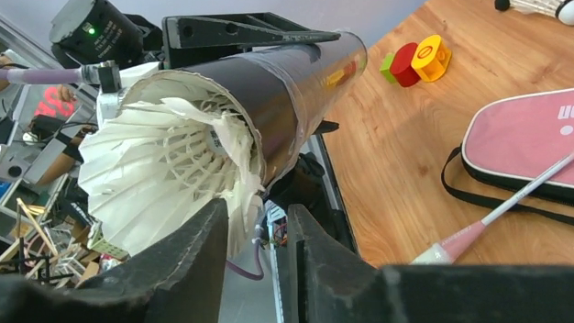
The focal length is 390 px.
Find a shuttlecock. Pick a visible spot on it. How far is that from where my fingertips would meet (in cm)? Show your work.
Where the fingertips would meet: pixel (256, 208), depth ≈ 14.9 cm
Shuttlecock: pixel (171, 155), depth ≈ 16.2 cm
Forward = object depth − fingertip depth = 16.2 − 14.9 = 1.3 cm
Right of the fingertips ≈ -3.5 cm
Down from the fingertips ≈ -2.0 cm
Distance = √(forward² + right² + down²) = √(1.3² + (-3.5)² + (-2.0)²) = 4.2 cm
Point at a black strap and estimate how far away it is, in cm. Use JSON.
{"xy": [471, 198], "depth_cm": 40.8}
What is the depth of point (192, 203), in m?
0.162
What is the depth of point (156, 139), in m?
0.158
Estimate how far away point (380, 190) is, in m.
0.517
